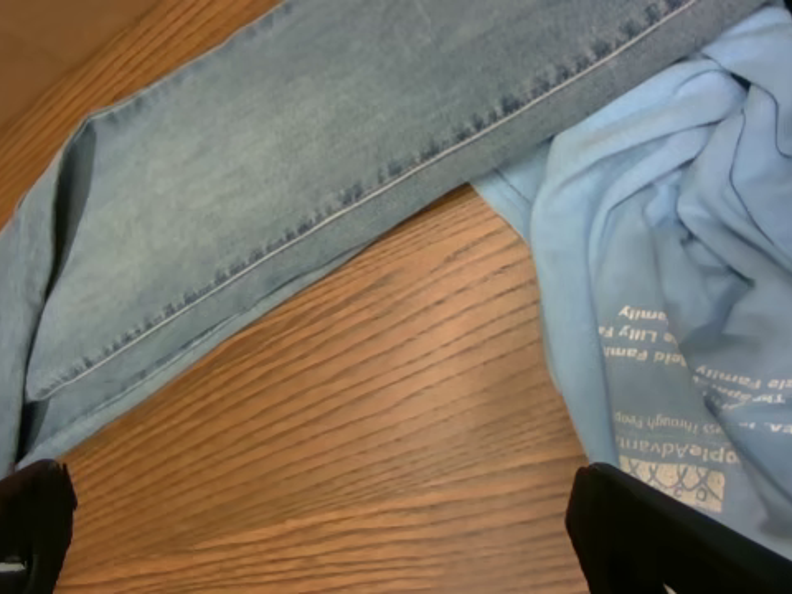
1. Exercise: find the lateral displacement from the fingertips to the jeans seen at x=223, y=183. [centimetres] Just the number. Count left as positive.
6.7
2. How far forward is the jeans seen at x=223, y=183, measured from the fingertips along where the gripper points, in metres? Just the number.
0.289
